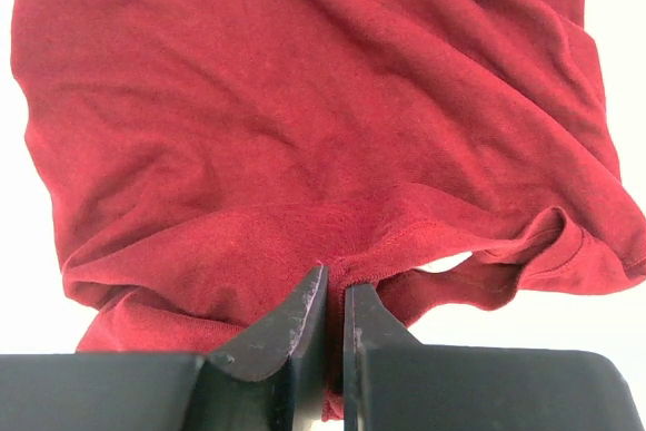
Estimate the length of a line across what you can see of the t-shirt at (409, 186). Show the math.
Real size: about 33.5 cm
Edges: (47, 186), (622, 186)
Apparent size = 622 - 47 = 575 px
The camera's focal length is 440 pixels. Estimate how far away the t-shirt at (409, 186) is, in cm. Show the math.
Distance = focal length * real size / apparent size = 440 * 33.5 / 575 = 25.6 cm
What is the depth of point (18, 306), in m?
0.25
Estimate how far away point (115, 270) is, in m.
0.21
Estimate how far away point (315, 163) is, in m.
0.25
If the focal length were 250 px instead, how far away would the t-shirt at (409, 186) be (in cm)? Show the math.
Distance = focal length * real size / apparent size = 250 * 33.5 / 575 = 14.6 cm
